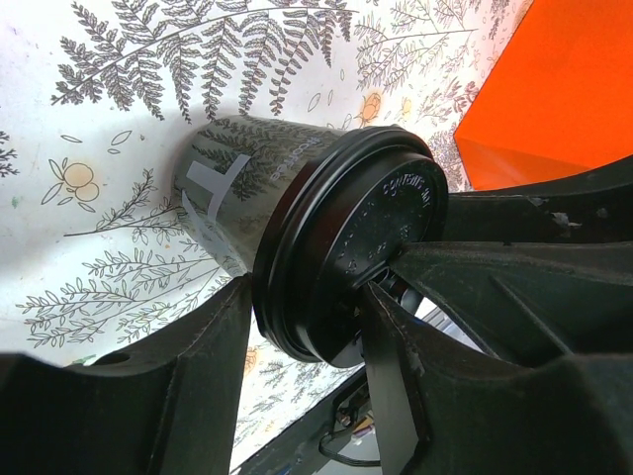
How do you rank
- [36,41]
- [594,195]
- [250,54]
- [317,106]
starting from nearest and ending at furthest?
1. [36,41]
2. [594,195]
3. [250,54]
4. [317,106]

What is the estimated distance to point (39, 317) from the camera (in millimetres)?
159

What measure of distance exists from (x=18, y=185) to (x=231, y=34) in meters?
0.105

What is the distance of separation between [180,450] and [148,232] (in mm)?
128

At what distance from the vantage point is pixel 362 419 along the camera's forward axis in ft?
1.541

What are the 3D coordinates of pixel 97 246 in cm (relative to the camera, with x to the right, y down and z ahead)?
(-9.0, 0.2, 16.5)

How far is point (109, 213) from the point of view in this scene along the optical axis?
0.163 metres

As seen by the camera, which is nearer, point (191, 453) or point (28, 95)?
point (191, 453)

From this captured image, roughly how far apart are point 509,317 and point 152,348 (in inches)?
5.10

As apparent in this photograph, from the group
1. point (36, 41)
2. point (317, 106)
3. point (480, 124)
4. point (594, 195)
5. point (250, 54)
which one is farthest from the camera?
point (480, 124)

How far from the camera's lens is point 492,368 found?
6.6 centimetres

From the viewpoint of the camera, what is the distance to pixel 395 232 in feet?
0.444

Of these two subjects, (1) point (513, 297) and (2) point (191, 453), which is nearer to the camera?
(2) point (191, 453)

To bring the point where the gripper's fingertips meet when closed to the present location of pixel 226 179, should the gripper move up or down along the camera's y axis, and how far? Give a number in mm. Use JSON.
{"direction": "up", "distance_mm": 41}

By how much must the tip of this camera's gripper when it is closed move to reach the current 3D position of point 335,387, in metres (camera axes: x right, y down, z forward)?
(0.029, 0.134, 0.253)

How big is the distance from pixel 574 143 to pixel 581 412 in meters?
0.350

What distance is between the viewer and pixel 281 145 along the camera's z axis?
132 mm

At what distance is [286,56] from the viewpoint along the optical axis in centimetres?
19.5

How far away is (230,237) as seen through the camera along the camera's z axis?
0.141 metres

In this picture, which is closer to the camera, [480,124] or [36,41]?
[36,41]

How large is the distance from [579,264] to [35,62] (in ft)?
0.627

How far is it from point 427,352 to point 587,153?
31.3 centimetres

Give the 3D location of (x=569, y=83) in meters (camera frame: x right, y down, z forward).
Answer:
(0.224, -0.135, 0.329)

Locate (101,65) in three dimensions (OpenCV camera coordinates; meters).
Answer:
(-0.075, -0.064, 0.139)

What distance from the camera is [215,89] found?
0.175m

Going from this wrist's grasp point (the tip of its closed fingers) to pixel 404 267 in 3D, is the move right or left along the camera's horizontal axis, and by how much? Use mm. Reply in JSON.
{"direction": "right", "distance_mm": 37}

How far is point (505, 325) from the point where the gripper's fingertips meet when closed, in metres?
0.080
